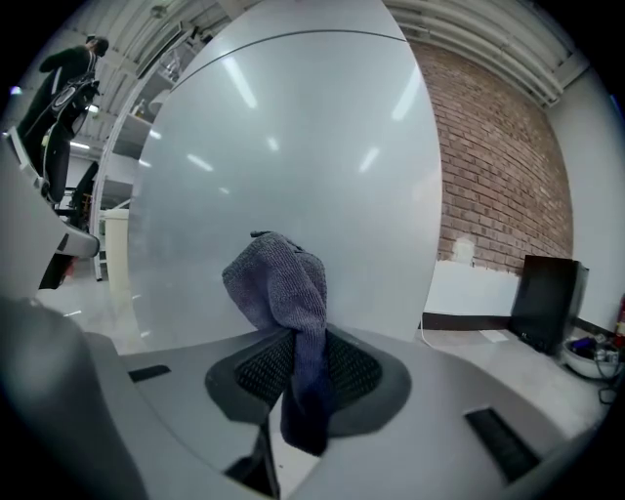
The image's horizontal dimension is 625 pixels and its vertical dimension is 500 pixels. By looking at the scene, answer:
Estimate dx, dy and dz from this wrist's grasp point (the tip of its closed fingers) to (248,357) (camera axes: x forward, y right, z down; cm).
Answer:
(-4.8, -2.3, -0.3)

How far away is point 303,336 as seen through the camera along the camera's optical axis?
0.090 meters

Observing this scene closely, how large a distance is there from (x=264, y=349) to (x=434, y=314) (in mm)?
835

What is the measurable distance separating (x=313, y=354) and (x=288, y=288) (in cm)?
4.9

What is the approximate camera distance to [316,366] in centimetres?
8.9

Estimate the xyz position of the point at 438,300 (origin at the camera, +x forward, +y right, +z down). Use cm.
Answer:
(56.8, 62.5, 23.1)

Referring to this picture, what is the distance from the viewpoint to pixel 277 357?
8.1 cm

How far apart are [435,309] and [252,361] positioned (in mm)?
845

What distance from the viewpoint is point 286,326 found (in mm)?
94

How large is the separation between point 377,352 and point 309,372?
5.7 cm

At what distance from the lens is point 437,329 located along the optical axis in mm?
585

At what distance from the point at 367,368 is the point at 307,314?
0.161ft

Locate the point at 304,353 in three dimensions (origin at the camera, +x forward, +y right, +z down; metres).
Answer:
(0.090, -0.005, 0.069)

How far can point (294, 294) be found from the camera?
9.7 centimetres

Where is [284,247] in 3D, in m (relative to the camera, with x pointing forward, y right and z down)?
(0.103, -0.018, -0.004)

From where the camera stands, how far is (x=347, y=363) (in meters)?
0.076

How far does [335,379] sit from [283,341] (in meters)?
0.046

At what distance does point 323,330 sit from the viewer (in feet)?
0.305

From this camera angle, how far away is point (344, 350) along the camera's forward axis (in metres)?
0.079
